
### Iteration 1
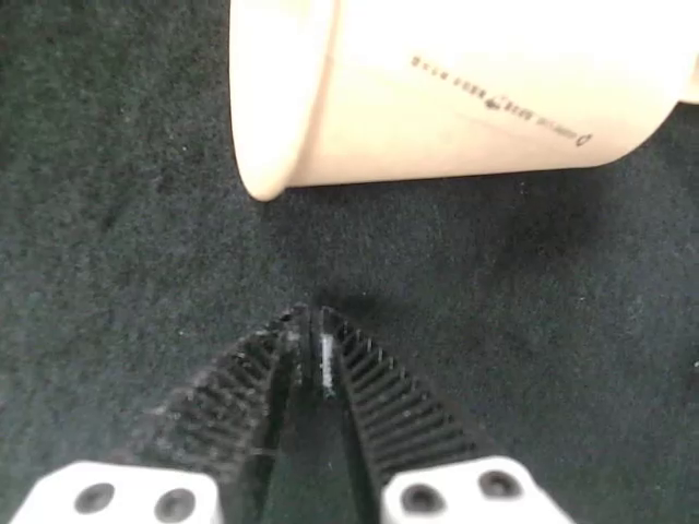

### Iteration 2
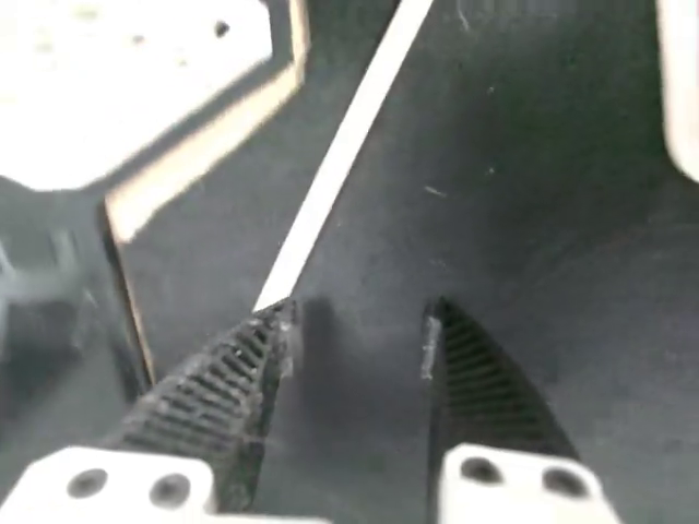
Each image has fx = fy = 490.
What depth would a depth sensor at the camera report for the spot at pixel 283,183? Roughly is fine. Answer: 15 cm
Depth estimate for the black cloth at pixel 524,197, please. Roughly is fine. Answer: 13 cm
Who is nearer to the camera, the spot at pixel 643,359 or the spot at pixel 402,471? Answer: The spot at pixel 643,359
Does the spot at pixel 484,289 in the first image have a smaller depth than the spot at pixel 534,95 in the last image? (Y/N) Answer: N
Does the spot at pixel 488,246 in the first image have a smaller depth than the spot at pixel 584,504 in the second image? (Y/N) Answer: N
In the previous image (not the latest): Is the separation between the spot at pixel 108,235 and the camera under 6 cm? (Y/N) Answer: N
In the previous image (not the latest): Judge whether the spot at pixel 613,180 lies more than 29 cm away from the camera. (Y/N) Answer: N
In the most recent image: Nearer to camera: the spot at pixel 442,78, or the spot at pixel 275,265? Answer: The spot at pixel 442,78
